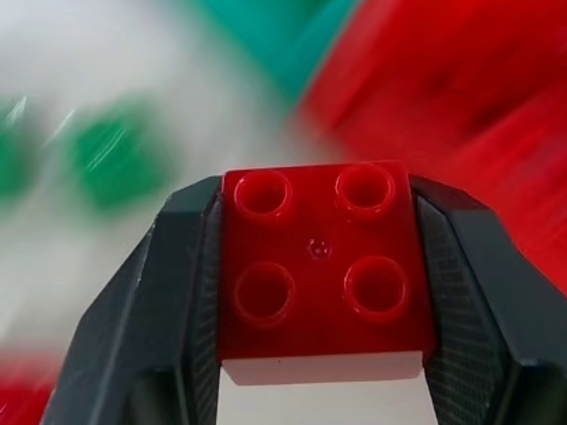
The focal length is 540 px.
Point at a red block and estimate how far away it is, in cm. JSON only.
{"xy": [322, 260], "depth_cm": 8.3}
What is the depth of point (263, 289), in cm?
8.1
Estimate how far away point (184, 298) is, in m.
0.064
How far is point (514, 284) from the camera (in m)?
0.064
